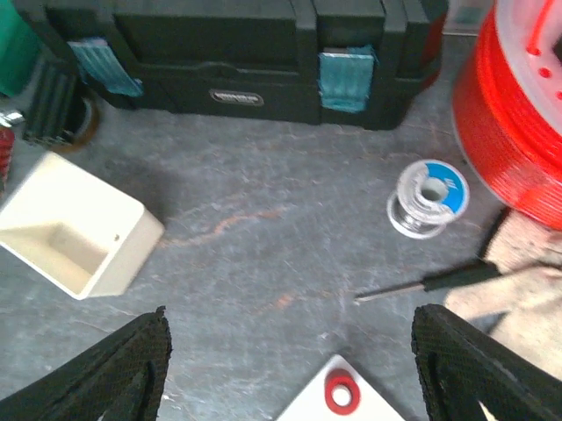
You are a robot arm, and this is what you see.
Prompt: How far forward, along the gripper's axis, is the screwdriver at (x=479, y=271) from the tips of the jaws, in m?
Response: Approx. 0.205 m

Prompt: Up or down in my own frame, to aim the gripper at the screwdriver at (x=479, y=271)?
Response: Down

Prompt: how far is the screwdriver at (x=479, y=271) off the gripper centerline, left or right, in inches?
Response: 7.6 in right

